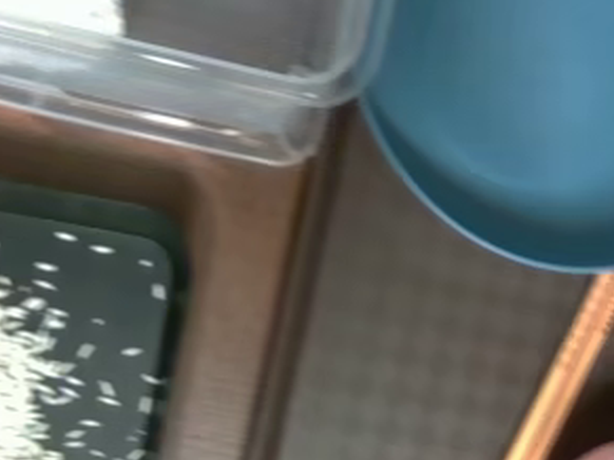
Check whether the distance from the camera to the spot at (606, 64) exceeds 20 inches.
=> no
If you measured straight from the spot at (606, 64) to the spot at (452, 24) with a ruler, what would you get?
=> A straight line from the spot at (606, 64) to the spot at (452, 24) would be 3.2 inches long.
How far off is the spot at (45, 7) from whoever took this picture?
=> The spot at (45, 7) is at a depth of 10.7 inches.
I'm checking: the spot at (188, 378) further than 20 inches from the camera?
=> no
What's the length of the vector from the spot at (359, 184) to the spot at (188, 378)?
=> The distance from the spot at (359, 184) to the spot at (188, 378) is 4.6 inches.
For this image, determine the depth of the spot at (452, 24).
=> The camera is separated from the spot at (452, 24) by 13.1 inches.
